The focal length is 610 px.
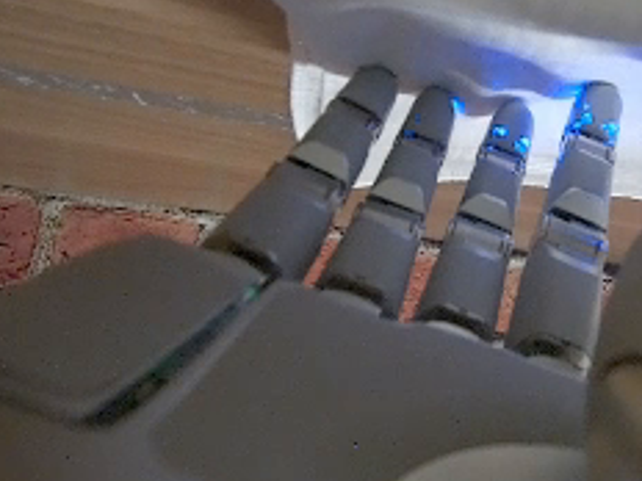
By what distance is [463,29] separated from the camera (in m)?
0.134

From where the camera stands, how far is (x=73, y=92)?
259 millimetres

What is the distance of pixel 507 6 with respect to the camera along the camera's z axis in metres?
0.121

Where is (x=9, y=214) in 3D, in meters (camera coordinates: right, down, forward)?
(-0.199, -0.020, 0.499)

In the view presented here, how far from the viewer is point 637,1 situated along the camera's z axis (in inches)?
4.36

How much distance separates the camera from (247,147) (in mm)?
301

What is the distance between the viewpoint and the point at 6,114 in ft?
1.002

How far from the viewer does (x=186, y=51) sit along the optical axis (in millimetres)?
202

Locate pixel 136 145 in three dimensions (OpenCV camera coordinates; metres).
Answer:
(-0.080, -0.043, 0.324)

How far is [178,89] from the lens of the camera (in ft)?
0.785

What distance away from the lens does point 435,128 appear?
151mm
